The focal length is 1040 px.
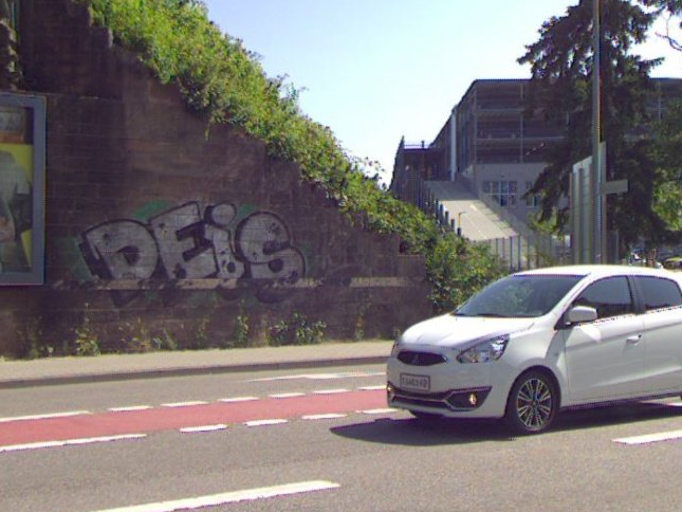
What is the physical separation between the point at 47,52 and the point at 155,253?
367 centimetres

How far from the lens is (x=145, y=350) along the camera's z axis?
1615 cm

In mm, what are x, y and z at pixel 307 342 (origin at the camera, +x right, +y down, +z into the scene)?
(-596, 1422, 17852)

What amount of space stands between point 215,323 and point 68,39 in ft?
17.0

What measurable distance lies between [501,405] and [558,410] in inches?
45.7

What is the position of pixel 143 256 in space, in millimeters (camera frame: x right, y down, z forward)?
(-3306, -2, 17321)

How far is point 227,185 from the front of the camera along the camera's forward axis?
18.3 metres

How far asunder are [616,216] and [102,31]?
2238 centimetres

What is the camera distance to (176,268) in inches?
699

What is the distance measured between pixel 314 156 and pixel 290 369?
597 centimetres

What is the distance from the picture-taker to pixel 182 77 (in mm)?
17727

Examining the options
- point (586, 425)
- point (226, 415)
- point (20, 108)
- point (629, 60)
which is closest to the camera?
point (586, 425)

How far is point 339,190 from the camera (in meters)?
19.4

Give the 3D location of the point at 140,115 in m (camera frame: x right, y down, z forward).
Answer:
(-3.36, -2.24, 17.29)

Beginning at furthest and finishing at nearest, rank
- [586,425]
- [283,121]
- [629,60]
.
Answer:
[629,60] > [283,121] > [586,425]

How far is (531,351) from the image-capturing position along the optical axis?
9.39 meters

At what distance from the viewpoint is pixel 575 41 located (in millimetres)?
39893

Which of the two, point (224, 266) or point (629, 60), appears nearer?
point (224, 266)

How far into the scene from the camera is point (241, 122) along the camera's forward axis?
60.7 ft

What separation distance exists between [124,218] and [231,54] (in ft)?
13.3

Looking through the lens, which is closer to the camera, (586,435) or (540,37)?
(586,435)

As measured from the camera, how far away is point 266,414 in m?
10.4

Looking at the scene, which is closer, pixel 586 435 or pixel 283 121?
pixel 586 435
